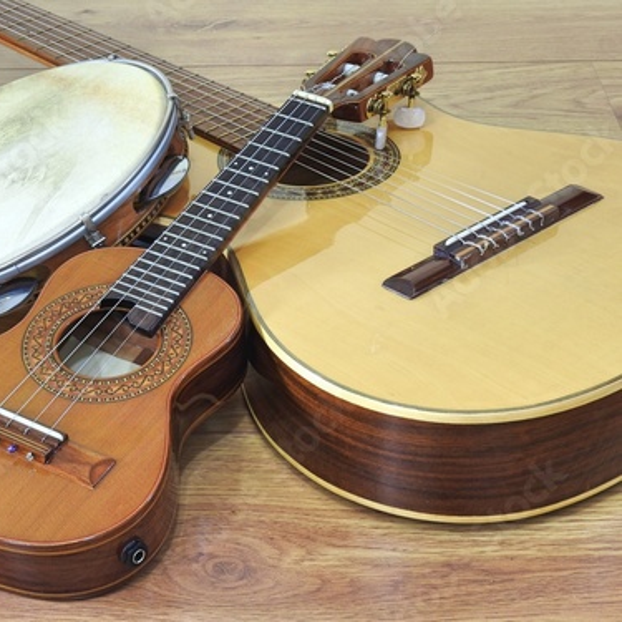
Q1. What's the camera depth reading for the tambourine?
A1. approximately 1.39m

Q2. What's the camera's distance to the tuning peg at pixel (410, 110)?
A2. approximately 1.49m

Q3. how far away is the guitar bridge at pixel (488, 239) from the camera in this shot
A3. approximately 1.32m

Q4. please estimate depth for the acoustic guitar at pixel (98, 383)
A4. approximately 1.27m

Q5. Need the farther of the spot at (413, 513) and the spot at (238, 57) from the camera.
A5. the spot at (238, 57)

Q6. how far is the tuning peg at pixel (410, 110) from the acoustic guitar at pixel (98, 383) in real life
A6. approximately 0.40m

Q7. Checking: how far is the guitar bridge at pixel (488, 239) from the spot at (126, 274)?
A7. approximately 0.27m

